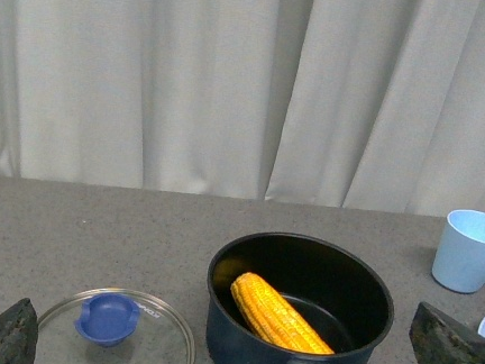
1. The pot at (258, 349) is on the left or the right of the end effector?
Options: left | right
right
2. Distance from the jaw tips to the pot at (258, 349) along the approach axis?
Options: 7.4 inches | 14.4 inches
7.4 inches
